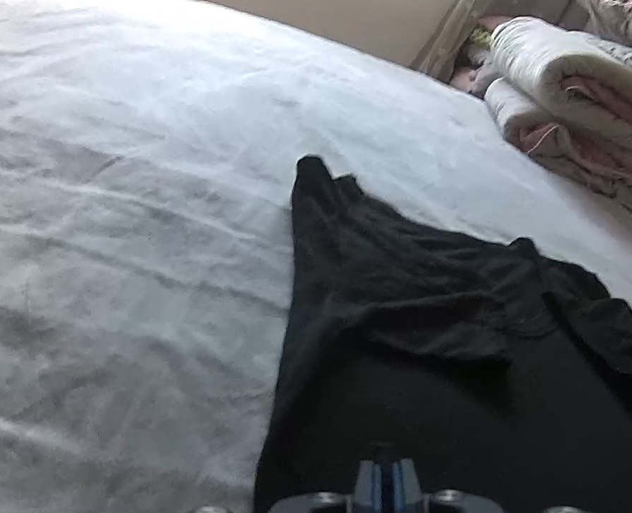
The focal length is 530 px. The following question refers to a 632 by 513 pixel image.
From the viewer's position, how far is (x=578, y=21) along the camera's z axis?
6.790 feet

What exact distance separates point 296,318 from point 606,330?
0.269m

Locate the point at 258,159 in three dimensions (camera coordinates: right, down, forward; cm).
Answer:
(-4.7, -8.0, 42.7)

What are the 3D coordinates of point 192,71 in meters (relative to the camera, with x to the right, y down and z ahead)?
(-0.154, -0.231, 0.614)

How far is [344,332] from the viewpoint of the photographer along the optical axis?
243mm

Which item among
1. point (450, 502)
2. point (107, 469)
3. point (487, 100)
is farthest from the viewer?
point (487, 100)

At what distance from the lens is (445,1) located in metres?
2.156

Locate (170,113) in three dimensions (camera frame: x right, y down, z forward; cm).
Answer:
(-13.0, -13.0, 45.2)

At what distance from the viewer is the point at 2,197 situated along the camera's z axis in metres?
0.261

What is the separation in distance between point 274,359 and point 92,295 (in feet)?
0.288

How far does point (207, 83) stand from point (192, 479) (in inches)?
19.99

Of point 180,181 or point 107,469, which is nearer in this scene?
point 107,469

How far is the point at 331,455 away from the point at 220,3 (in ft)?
7.740

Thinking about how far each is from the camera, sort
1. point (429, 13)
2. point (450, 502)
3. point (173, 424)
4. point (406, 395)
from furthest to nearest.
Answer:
point (429, 13)
point (406, 395)
point (173, 424)
point (450, 502)

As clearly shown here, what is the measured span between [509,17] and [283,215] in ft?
6.771

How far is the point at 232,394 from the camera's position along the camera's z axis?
7.98 inches

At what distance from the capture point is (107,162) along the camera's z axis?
334 millimetres

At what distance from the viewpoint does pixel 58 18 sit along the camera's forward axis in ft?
2.276

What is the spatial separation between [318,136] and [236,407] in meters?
0.382

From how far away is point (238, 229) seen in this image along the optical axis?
315mm

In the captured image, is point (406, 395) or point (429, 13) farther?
point (429, 13)

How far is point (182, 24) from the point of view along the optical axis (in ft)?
2.931

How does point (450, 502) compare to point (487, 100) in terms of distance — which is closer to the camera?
point (450, 502)
